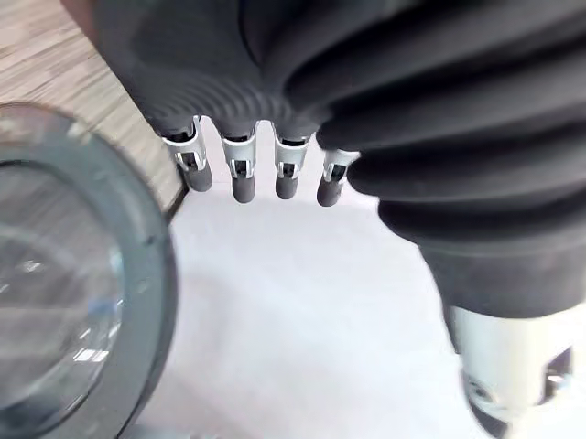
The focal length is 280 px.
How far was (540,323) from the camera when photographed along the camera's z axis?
11.3 centimetres

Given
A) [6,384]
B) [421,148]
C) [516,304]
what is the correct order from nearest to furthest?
[421,148]
[516,304]
[6,384]

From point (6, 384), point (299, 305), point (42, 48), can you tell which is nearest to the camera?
point (6, 384)

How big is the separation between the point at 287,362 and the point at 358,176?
936mm

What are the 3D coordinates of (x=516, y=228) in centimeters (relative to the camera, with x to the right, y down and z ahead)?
(5.4, 0.0, 6.9)

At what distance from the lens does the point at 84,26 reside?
0.267 ft

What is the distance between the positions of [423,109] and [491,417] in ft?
0.621

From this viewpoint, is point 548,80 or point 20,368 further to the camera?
point 20,368

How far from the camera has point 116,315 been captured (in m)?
0.291

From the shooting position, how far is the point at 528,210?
69mm

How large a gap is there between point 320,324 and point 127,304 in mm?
773

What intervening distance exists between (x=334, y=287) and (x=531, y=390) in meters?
0.934

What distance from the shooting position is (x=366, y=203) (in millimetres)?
1327

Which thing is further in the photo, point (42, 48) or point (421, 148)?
point (42, 48)

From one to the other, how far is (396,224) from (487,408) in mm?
141

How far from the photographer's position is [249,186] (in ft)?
0.694

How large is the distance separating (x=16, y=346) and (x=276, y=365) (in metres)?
0.721

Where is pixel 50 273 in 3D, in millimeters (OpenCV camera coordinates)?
(-257, 46, 286)

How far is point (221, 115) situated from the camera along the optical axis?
9.4cm

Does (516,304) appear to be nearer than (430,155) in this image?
No

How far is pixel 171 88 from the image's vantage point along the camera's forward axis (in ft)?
0.257

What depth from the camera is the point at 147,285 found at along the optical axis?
288mm

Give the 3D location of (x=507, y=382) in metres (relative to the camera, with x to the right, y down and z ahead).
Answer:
(0.104, 0.078, 0.139)
